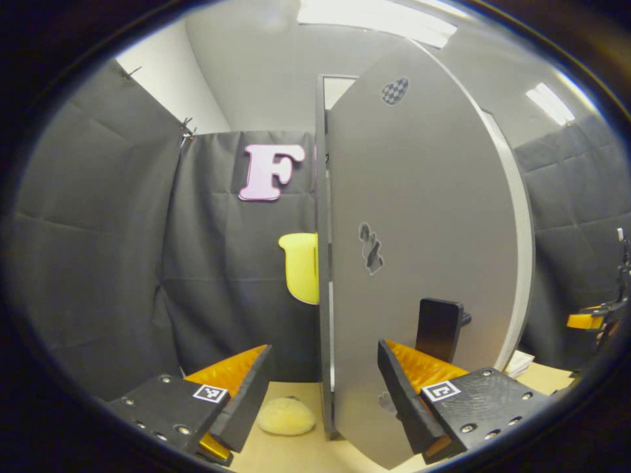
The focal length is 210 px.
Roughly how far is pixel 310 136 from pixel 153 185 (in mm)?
845

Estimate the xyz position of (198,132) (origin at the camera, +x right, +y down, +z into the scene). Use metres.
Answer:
(-0.733, -0.737, 1.010)

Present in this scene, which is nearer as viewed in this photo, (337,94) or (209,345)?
(337,94)

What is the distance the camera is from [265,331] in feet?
2.558

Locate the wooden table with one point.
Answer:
[304,452]

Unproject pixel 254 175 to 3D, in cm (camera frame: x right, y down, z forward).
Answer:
(-29.3, -33.1, 93.0)

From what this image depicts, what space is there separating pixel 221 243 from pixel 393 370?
863 mm

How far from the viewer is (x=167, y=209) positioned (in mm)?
801

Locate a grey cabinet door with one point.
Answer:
(424, 216)

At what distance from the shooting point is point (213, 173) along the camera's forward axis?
902 millimetres

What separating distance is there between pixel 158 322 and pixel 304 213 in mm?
846

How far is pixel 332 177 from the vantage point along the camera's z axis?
36.2cm

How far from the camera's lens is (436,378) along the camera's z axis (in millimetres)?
71

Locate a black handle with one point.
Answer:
[439, 328]

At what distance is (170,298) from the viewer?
0.713 metres

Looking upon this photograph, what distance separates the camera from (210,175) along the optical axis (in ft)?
2.938

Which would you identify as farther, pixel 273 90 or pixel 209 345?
pixel 273 90

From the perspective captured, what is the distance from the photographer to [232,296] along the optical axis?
0.786 m

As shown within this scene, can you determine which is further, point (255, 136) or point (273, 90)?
point (273, 90)

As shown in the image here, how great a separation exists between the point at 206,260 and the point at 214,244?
0.084 meters
